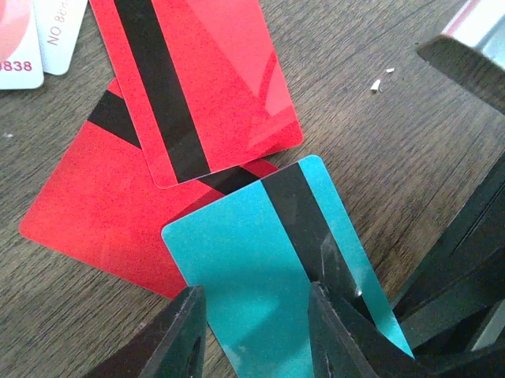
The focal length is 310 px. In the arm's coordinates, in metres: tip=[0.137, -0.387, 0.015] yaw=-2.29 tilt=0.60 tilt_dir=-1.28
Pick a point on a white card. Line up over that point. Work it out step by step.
White card: pixel (58, 17)
Spot straight below the gripper: (257, 304)
Gap right in the picture ≈ -0.057 m
Gap up in the picture ≈ 0.085 m
Picture right, in the arm's axes = (cos(yaw), sin(yaw)) = (cos(-2.29), sin(-2.29)) = (-0.659, -0.752)
Picture up, in the arm's axes = (-sin(yaw), cos(yaw)) = (0.752, -0.659)
Move = gap right * picture right + gap up * picture up = -0.057 * (-0.659, -0.752) + 0.085 * (0.752, -0.659) = (0.101, -0.013) m
Goal = tip + move = (0.137, -0.387) + (0.101, -0.013) = (0.238, -0.400) m
Length of the move = sqrt(0.101^2 + (-0.013)^2) = 0.102 m
Lined up to begin with (within 0.02 m)? 0.102 >= 0.02, so no
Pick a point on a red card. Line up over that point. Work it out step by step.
Red card: pixel (195, 62)
Spot straight below the gripper: (257, 304)
Gap right in the picture ≈ -0.019 m
Gap up in the picture ≈ 0.078 m
Picture right, in the arm's axes = (cos(yaw), sin(yaw)) = (cos(-2.29), sin(-2.29)) = (-0.659, -0.752)
Picture up, in the arm's axes = (-sin(yaw), cos(yaw)) = (0.752, -0.659)
Move = gap right * picture right + gap up * picture up = -0.019 * (-0.659, -0.752) + 0.078 * (0.752, -0.659) = (0.071, -0.037) m
Goal = tip + move = (0.137, -0.387) + (0.071, -0.037) = (0.208, -0.424) m
Length of the move = sqrt(0.071^2 + (-0.037)^2) = 0.080 m
Lined up to begin with (within 0.02 m)? 0.080 >= 0.02, so no
